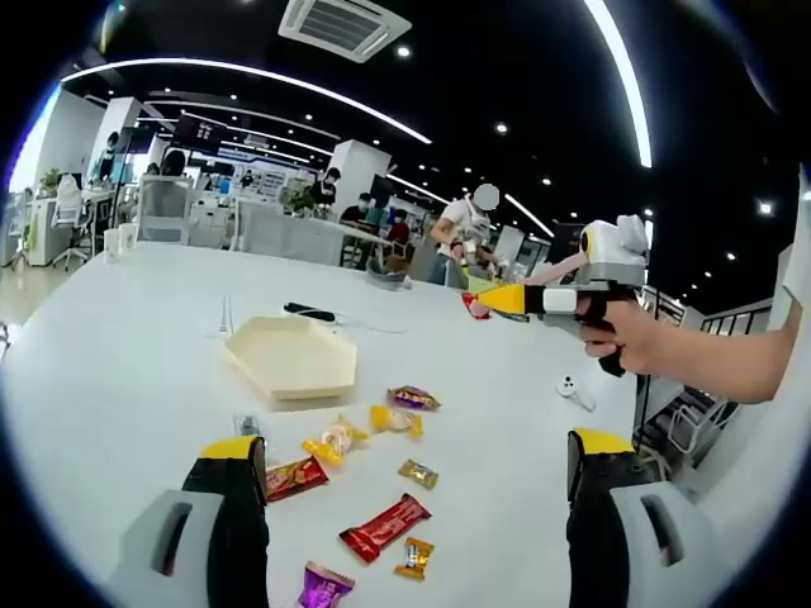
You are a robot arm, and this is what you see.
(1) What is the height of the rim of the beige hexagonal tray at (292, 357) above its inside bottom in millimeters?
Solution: 27
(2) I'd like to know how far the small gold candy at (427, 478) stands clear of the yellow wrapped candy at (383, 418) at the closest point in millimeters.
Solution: 55
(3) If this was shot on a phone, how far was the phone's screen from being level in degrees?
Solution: 74
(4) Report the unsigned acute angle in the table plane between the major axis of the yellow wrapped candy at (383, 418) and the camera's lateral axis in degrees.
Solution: 1
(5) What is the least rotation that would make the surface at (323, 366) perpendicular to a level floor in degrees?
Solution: 87
